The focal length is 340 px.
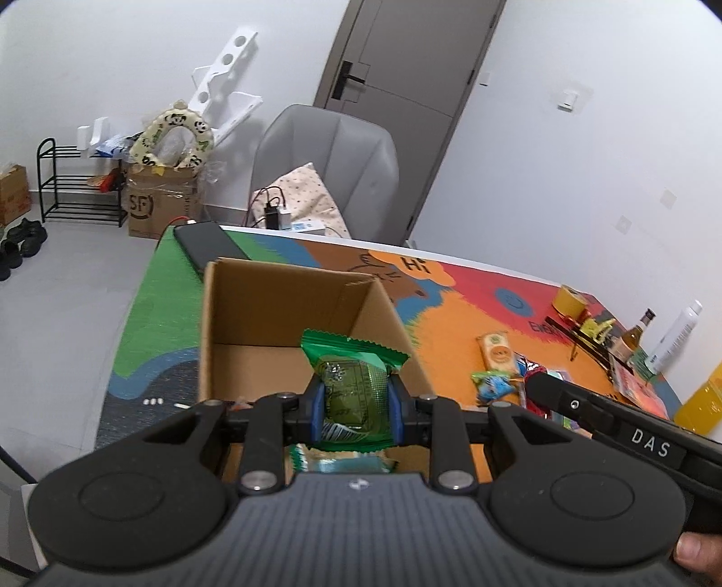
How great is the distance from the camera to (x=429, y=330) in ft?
1.552

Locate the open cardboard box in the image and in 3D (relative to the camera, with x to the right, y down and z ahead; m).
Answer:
[288,311], at (-0.067, 0.010, 0.323)

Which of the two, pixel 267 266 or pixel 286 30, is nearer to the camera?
pixel 267 266

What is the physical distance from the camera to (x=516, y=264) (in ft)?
4.528

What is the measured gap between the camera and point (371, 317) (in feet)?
1.078

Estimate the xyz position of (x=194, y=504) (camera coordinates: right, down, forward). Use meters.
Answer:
(-0.030, 0.037, 0.048)

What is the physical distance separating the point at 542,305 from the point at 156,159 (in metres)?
1.710

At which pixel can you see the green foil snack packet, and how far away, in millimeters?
(354, 393), 137 millimeters

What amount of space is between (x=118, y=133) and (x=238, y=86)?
77.3cm

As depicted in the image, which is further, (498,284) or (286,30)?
(286,30)

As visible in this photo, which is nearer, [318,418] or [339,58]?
[318,418]

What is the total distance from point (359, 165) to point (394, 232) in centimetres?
128.7

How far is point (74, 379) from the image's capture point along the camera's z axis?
85.3 centimetres

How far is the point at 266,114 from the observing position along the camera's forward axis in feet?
5.396

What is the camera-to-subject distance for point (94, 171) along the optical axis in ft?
4.882

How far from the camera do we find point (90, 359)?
94.3 centimetres

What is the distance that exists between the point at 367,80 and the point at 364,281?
1807 millimetres

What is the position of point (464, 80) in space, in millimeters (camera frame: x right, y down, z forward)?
(672, -1390, 1707)

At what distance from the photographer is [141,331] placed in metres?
0.306
